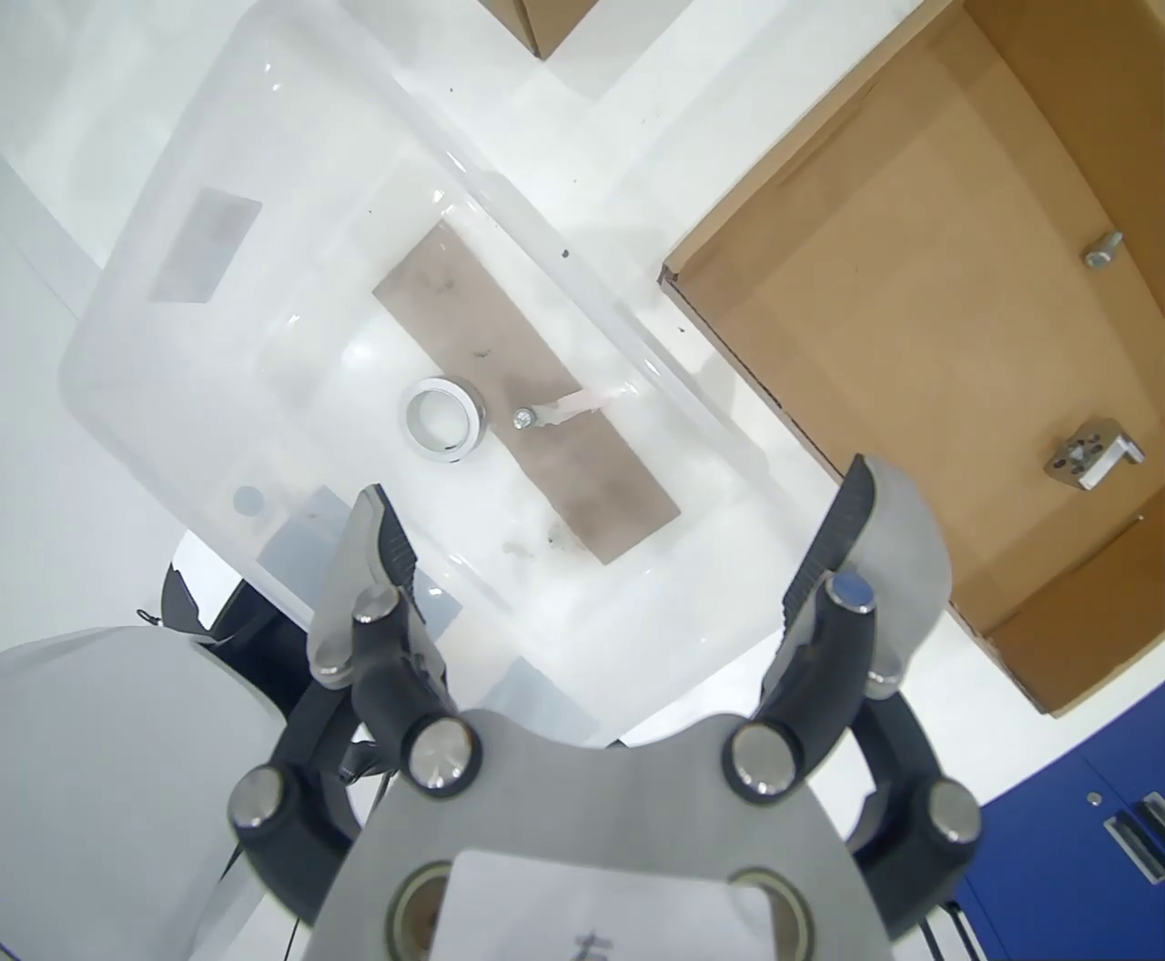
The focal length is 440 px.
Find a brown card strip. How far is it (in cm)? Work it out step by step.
Position in the image: (582, 474)
Opposite edges: (408, 255), (644, 539)
Size in the image = √((644 − 408)² + (539 − 255)²) = 369 px
Real size ≈ 21.9 cm
Distance = focal length × real size / size in the image = 440 × 21.9 / 369 = 26.1 cm
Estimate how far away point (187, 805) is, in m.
0.220
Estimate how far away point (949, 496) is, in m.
0.257
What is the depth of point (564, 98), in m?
0.216
